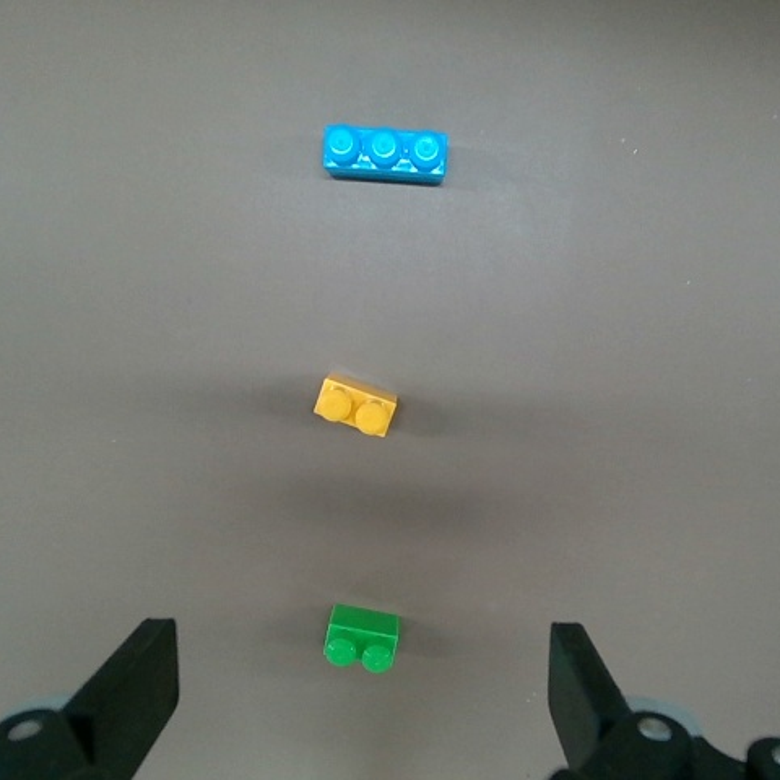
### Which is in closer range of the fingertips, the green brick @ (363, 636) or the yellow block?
Looks like the yellow block.

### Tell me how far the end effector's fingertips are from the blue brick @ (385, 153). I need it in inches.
That's about 15.6 in.

